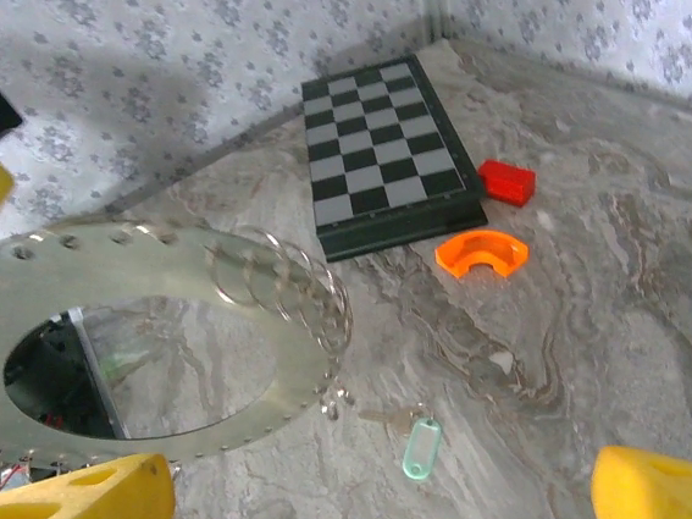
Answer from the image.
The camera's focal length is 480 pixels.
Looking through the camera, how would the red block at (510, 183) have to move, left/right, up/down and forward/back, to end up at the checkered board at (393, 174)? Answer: Left 12 cm; up 2 cm; forward 3 cm.
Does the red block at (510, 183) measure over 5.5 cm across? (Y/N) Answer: N.
